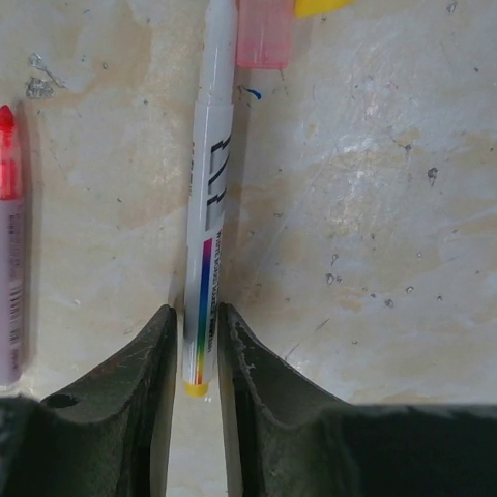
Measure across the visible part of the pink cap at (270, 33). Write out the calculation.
Real size ≈ 1.3 cm
Endpoints: (237, 32), (291, 35)
Apparent size = √((291 − 237)² + (35 − 32)²) = 54 px
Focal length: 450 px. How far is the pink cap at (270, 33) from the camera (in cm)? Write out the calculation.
Distance = focal length × real size / apparent size = 450 × 1.3 / 54 = 10.8 cm
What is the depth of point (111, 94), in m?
0.121
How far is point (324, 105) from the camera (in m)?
0.117
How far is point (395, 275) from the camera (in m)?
0.137
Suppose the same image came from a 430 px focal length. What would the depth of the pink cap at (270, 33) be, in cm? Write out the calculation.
Distance = focal length × real size / apparent size = 430 × 1.3 / 54 = 10.4 cm
